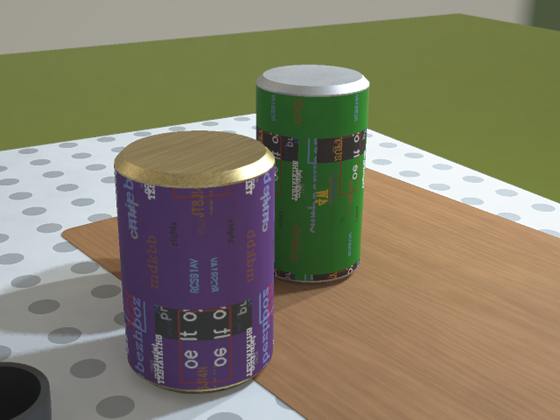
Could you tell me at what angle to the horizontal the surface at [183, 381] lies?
90°

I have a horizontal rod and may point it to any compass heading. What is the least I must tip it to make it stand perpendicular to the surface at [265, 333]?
0°

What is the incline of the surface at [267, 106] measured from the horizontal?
90°

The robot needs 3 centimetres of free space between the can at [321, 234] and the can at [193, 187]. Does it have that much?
Yes

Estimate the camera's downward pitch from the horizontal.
22°

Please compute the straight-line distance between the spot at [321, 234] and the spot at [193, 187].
15 centimetres

